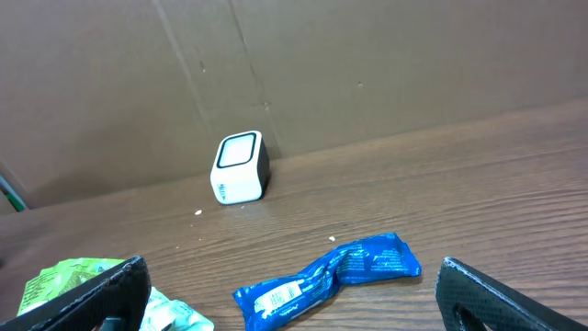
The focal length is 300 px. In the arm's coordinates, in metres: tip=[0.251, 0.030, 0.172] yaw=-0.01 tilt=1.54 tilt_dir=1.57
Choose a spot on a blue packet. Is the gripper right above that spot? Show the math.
Blue packet: at (374, 258)
Where the gripper would land: below the image
Offset right in the image ≈ 0.039 m
Offset up in the image ≈ 0.156 m
Image right, in the arm's axes = (cos(yaw), sin(yaw)) = (cos(-0.01), sin(-0.01)) = (1.000, -0.010)
Image up, in the arm's axes = (-sin(yaw), cos(yaw)) = (0.010, 1.000)
Move = offset right * image right + offset up * image up = 0.039 * (1.000, -0.010) + 0.156 * (0.010, 1.000) = (0.041, 0.156) m
Goal = tip + move = (0.251, 0.030) + (0.041, 0.156) = (0.292, 0.186) m
Distance to move = sqrt(0.041^2 + 0.156^2) = 0.161 m
Lined up (within 0.02 m)? 0.161 >= 0.02, so no
